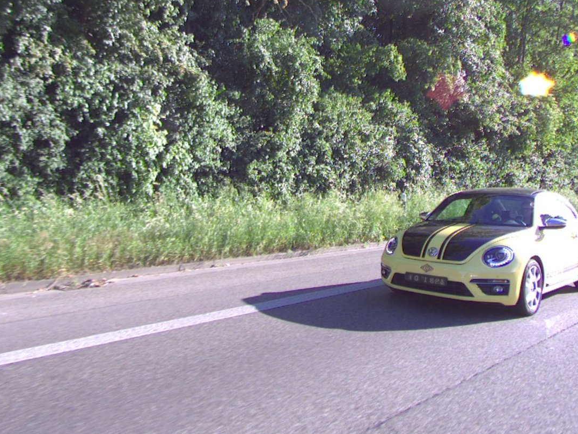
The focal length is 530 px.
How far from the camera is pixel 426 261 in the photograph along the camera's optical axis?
700 centimetres

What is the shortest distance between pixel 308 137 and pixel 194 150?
4.85 m

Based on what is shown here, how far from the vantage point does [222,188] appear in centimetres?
1459

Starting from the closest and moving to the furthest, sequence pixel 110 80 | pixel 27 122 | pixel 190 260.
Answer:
pixel 190 260
pixel 27 122
pixel 110 80

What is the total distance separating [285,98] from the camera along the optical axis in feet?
52.9

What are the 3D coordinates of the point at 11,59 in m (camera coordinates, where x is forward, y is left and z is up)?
(10.23, 5.74, 3.14)

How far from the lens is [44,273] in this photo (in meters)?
7.63

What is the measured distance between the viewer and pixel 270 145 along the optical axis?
15.7 meters

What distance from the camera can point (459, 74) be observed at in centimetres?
2386

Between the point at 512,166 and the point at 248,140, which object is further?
the point at 512,166

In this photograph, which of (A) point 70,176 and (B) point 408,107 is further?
(B) point 408,107

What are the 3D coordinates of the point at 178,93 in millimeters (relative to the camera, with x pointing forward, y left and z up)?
(13945, 2968, 3212)

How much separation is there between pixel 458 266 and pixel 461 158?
18.3m

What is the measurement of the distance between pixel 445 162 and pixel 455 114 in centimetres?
664

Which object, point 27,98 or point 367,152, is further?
point 367,152

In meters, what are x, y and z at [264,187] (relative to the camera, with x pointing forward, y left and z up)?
(15.58, 0.74, 0.82)

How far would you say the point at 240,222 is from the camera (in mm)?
10507

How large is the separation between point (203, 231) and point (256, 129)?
7352 millimetres

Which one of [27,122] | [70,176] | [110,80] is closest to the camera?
[27,122]

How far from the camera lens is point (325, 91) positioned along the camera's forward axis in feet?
64.5

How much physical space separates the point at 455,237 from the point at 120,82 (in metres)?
8.59

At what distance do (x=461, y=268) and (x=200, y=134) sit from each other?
8604 mm

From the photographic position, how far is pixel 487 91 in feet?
79.7
